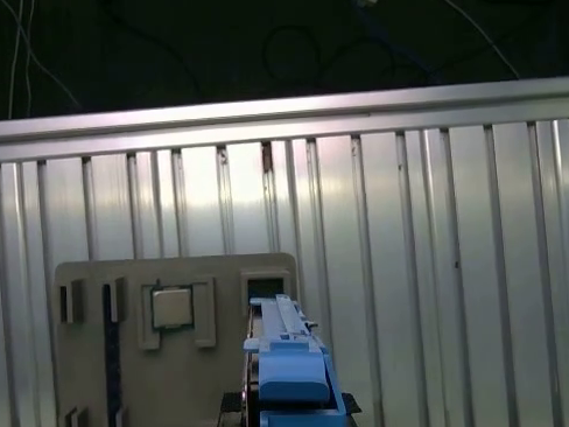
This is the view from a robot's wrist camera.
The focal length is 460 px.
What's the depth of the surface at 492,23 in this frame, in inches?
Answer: 52.4 inches
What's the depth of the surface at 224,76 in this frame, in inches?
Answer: 49.2 inches
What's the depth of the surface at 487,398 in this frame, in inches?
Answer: 16.3 inches
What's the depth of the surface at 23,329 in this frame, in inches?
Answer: 15.2 inches
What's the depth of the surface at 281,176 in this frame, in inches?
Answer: 16.3 inches
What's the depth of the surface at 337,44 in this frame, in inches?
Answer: 50.5 inches
